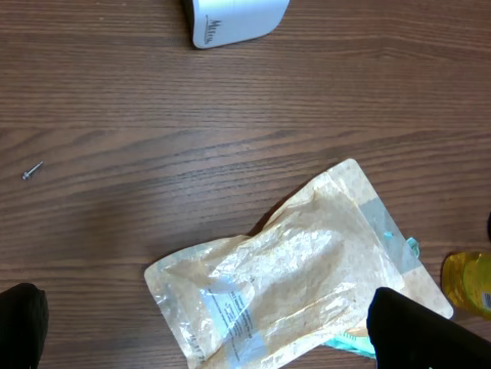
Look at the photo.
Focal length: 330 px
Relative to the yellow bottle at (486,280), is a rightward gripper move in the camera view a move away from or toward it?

Toward.

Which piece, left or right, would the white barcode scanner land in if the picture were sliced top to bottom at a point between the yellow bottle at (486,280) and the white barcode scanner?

Left.

